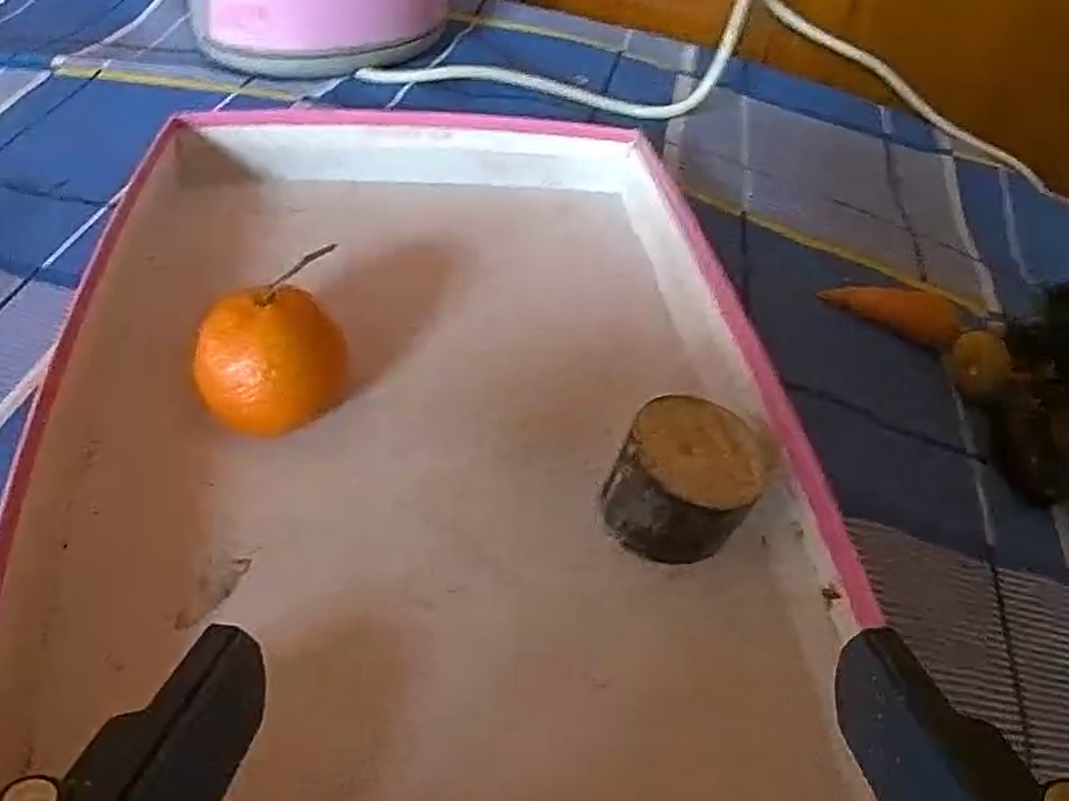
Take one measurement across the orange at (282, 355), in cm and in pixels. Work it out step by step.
True size ≈ 3.7 cm
Edges: (248, 287), (315, 419)
Size in pixels = √((315 − 248)² + (419 − 287)²) = 148 px
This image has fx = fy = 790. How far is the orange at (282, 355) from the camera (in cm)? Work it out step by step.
Distance from the camera = focal length × true size ÷ size in pixels = 790 × 3.7 ÷ 148 = 19.8 cm
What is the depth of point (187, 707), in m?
0.08
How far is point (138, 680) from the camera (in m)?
0.15
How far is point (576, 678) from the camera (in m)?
0.17
